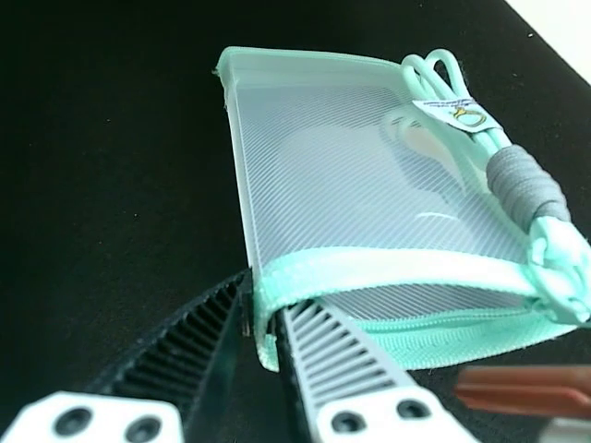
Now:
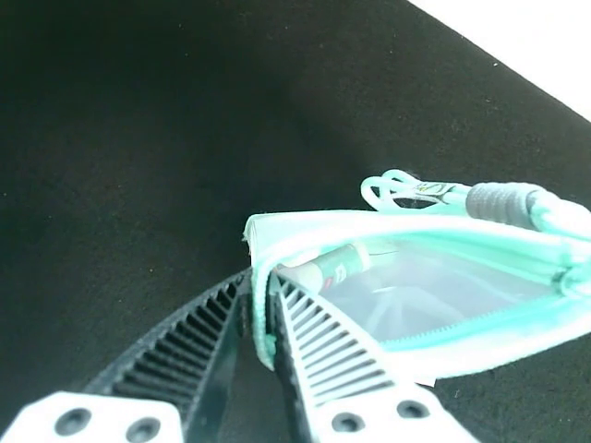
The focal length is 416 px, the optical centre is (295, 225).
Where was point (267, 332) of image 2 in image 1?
on the gripper
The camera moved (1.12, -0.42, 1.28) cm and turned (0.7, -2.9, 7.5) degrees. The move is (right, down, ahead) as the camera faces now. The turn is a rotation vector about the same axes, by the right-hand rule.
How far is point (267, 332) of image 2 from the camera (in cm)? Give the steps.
Match in image 1: it moves with the camera, so can't triangulate
Estimated depth ≈ 12.6 cm
